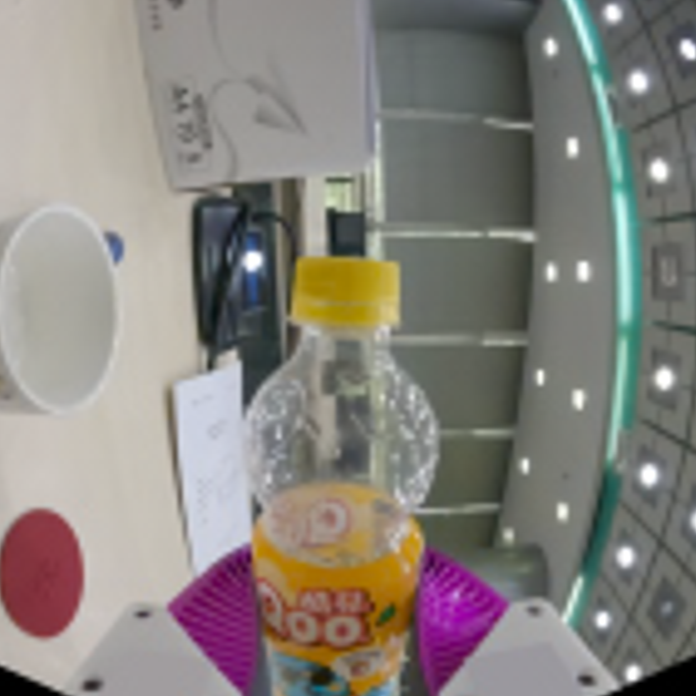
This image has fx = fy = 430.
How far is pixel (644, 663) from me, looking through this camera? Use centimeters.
185.9
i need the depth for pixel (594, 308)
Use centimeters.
354.1
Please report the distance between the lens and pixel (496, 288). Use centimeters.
525.2
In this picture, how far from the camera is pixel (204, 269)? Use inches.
20.4
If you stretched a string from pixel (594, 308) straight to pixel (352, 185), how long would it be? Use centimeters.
307.5
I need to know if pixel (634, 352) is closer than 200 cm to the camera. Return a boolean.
false
